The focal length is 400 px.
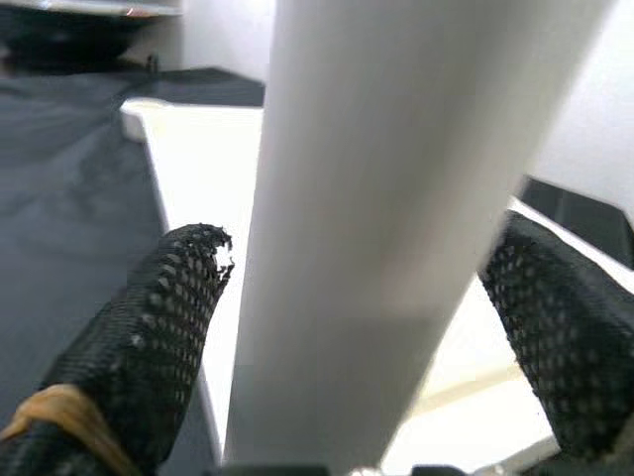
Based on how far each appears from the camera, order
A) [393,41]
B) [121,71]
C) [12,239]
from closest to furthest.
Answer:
[393,41] < [12,239] < [121,71]

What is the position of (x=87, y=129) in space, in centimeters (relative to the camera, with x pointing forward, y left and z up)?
(52.3, 30.1, 13.5)

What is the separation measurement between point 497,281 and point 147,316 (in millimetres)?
68

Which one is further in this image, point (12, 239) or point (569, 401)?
point (12, 239)

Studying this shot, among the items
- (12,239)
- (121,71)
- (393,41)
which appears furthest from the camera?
(121,71)

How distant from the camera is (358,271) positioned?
2.67 inches

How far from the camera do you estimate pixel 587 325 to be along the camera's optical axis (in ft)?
0.201

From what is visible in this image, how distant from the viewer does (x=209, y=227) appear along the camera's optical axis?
9.0cm

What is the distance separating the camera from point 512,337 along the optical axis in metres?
0.079

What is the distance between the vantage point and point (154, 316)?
6.3 centimetres

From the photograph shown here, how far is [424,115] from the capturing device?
6.1 cm

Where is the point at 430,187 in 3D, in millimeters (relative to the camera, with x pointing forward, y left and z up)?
(64, -18, 7)

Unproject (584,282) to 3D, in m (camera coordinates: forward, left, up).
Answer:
(0.066, -0.044, -0.008)

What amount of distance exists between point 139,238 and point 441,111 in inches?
12.84

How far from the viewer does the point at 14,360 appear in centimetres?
22.2

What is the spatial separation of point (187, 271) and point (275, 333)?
21 millimetres

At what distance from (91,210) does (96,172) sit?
3.26 inches

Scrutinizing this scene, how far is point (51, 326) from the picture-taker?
0.809 ft

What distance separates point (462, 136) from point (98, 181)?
427 mm

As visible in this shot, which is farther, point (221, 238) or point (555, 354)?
point (221, 238)

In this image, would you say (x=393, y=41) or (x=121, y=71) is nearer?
(x=393, y=41)

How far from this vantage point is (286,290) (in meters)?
0.075

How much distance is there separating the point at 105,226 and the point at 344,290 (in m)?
0.333
